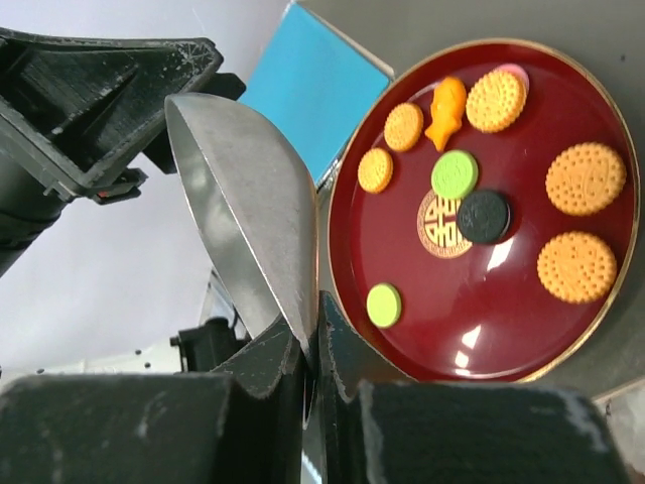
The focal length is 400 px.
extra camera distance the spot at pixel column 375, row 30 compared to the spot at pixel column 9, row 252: 243 millimetres.
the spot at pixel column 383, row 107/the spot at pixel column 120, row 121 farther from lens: The spot at pixel column 383, row 107.
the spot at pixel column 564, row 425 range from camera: 31 millimetres.
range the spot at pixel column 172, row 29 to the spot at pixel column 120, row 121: 546 millimetres.
